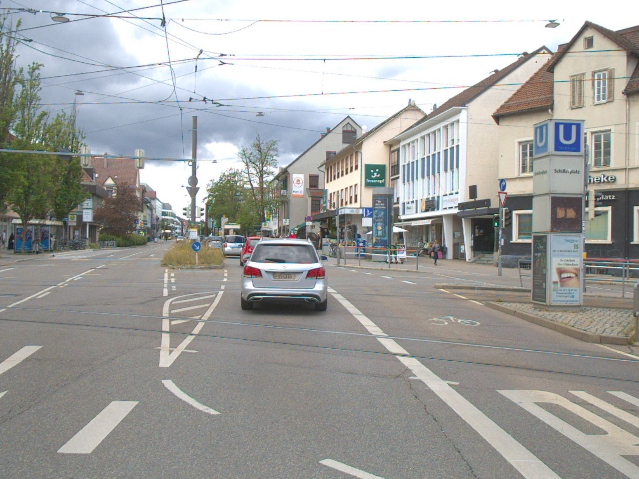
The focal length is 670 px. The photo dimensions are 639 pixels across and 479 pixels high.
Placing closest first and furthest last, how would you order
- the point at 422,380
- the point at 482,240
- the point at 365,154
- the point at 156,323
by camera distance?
1. the point at 422,380
2. the point at 156,323
3. the point at 482,240
4. the point at 365,154

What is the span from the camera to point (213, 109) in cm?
2216

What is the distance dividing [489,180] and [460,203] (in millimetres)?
2561

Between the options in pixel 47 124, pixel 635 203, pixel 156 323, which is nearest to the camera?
pixel 156 323

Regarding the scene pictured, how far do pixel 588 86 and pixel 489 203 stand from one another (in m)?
11.7

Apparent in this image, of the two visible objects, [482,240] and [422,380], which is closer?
[422,380]

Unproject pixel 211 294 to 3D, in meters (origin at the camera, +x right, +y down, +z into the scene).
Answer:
(-2.86, 1.40, 17.62)

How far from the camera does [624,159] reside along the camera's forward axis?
34.3m

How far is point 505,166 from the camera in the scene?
40.0 metres

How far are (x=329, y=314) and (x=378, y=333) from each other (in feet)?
8.68

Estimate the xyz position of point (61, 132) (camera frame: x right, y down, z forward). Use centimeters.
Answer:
(-2442, -961, 6240)

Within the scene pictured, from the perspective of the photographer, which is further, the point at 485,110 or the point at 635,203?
the point at 485,110

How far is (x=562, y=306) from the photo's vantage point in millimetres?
13741

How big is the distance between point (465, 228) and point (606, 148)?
35.5 ft

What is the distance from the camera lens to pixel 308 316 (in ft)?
44.2

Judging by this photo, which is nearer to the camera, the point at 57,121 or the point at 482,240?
the point at 482,240

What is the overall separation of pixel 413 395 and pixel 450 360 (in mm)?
2145

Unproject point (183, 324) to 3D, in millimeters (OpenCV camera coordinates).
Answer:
(-2485, 1483, 12145)

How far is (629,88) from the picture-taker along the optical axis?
3407 centimetres

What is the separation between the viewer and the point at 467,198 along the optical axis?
45.7m

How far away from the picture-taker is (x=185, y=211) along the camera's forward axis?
37312 millimetres

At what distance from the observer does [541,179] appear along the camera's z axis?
14141 mm

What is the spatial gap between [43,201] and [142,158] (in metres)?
18.1
